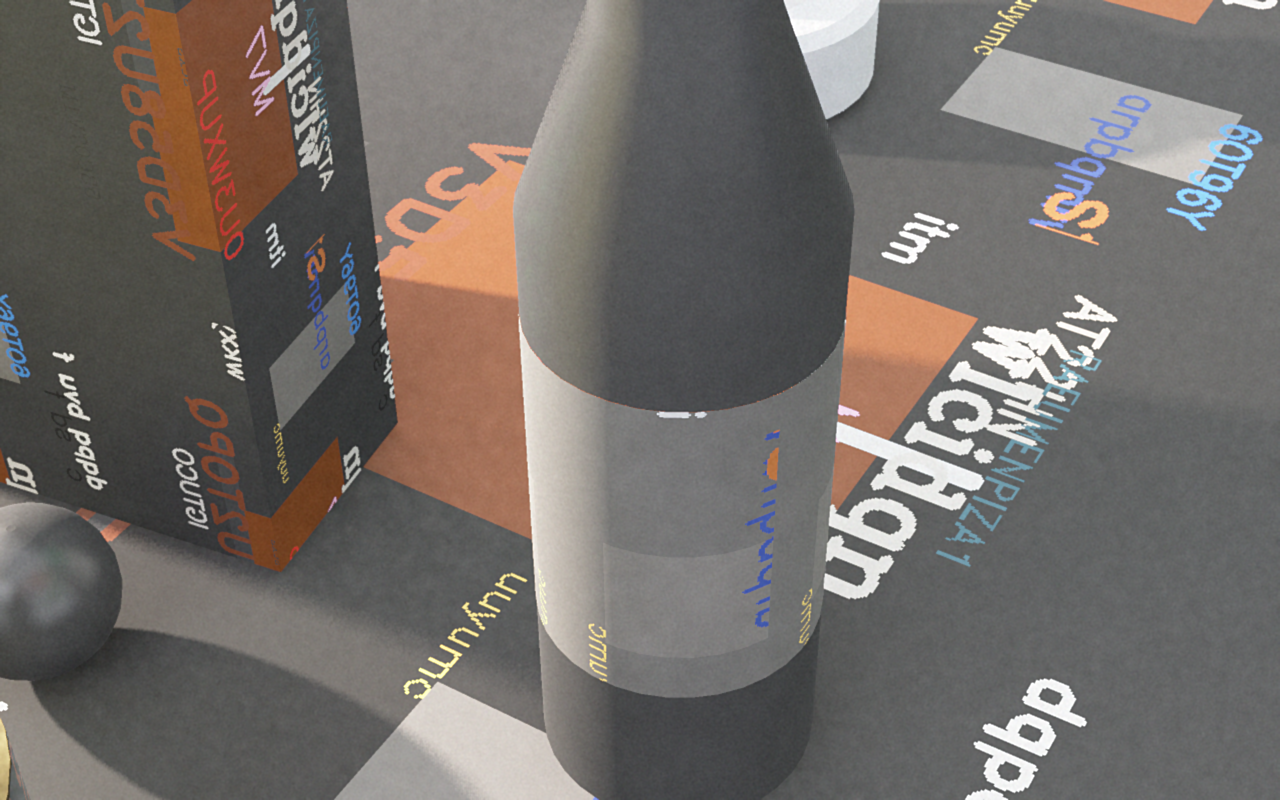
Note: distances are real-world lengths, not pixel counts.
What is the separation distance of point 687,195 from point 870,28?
1.030ft

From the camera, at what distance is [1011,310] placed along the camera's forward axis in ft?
1.74

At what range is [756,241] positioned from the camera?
30.7cm

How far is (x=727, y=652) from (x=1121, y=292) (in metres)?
0.22

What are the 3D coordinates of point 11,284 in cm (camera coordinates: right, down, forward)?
(-14.2, -2.6, 42.6)

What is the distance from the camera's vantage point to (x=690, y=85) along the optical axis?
295 mm

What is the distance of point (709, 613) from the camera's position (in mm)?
357

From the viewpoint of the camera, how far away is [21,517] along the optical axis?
41.3 cm

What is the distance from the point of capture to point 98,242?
0.41m

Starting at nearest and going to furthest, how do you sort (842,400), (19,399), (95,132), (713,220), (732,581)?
(713,220) → (732,581) → (95,132) → (19,399) → (842,400)

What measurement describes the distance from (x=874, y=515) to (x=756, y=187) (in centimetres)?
18.0

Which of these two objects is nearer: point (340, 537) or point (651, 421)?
point (651, 421)

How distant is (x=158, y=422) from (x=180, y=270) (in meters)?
0.05

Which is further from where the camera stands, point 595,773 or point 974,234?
point 974,234

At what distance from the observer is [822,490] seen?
35.8cm

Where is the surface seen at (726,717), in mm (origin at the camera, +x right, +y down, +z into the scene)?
(17, 64, 379)

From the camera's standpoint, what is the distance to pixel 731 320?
311mm
